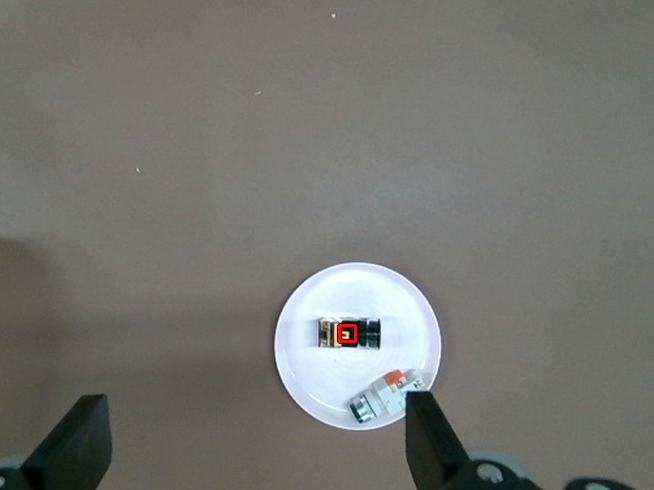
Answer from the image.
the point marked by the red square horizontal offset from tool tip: right by 7.6 centimetres
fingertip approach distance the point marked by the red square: 36.7 centimetres
